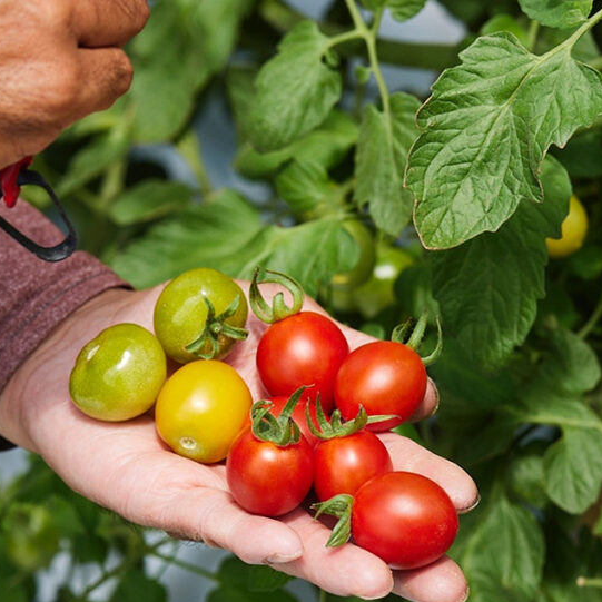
The range from the camera to the cherry tomato @ (403, 520) is 51.0 centimetres.
The yellow tomato @ (201, 410) lies at roughly 54.8 centimetres from the camera.
Judging by eye, the tomato on the vine @ (270, 463) is 51.9 centimetres from the camera.
From the green unripe tomato @ (118, 373) to the cherry tomato @ (403, 520) it is 11.8 centimetres.
Between pixel (20, 134) and pixel (500, 424), the nearer to the camera turns out to be pixel (20, 134).
